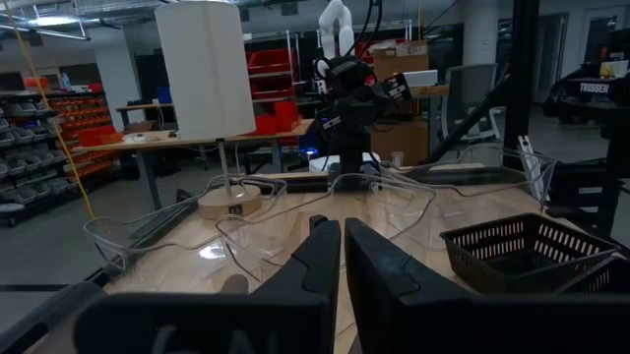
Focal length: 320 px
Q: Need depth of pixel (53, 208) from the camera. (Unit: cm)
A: 323.1 cm
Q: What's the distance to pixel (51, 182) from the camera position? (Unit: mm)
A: 3358 mm
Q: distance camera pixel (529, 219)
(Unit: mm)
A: 454 mm
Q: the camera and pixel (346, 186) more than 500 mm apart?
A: yes
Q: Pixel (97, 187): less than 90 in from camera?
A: no
